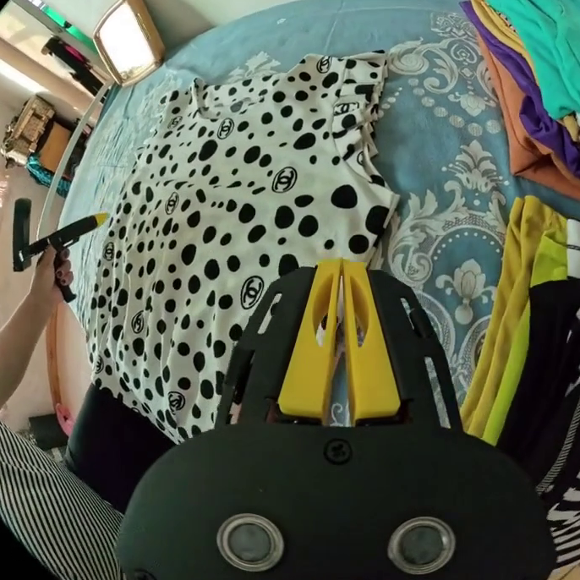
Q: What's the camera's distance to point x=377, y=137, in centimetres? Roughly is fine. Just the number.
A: 27
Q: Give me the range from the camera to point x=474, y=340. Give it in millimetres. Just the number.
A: 205
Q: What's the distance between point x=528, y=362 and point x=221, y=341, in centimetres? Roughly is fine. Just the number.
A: 35
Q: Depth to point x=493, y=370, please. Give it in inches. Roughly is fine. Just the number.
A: 7
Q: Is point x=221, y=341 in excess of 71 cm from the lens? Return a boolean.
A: false
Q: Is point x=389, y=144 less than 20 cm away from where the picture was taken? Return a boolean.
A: false
